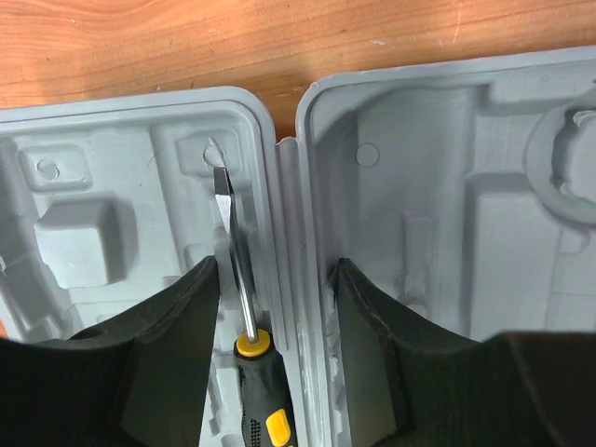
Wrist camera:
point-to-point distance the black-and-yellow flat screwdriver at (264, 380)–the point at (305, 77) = 122mm
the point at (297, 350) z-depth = 148mm
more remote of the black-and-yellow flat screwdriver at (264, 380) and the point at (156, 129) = the black-and-yellow flat screwdriver at (264, 380)
